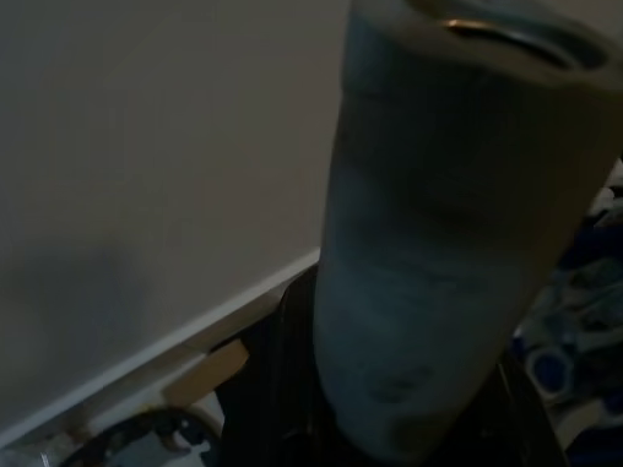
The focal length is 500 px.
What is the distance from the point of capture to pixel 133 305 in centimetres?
51.8

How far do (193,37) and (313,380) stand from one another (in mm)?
255

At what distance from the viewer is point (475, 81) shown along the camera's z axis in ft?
0.149

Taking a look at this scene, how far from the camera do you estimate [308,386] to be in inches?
2.56

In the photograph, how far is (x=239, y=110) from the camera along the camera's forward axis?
0.342 meters

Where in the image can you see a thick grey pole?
[461, 240]

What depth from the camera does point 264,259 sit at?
0.571m

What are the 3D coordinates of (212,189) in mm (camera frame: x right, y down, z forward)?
(-79, -35, 406)

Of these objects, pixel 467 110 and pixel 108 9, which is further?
pixel 108 9

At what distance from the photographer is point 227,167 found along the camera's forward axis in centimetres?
38.9

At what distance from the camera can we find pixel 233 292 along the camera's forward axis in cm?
61.3

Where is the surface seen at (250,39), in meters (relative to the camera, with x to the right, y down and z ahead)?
(-0.036, -0.114, 0.295)

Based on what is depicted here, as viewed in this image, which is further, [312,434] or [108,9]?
[108,9]

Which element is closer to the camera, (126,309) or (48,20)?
(48,20)

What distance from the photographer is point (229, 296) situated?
0.618 m

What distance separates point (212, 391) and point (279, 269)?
7.45 inches

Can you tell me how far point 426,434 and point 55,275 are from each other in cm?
40.9

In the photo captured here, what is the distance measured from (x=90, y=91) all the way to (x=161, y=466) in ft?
1.713
